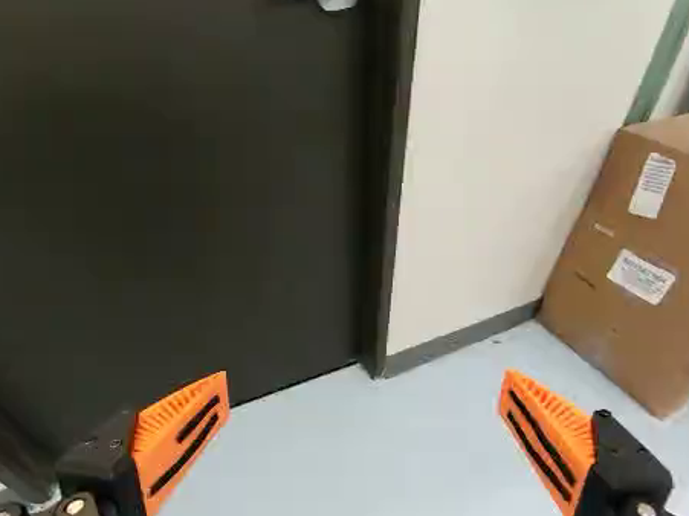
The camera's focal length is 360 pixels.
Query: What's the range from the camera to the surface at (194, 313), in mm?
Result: roughly 859 mm
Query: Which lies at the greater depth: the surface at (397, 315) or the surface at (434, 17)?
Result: the surface at (397, 315)
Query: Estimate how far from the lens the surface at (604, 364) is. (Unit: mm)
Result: roughly 1108 mm
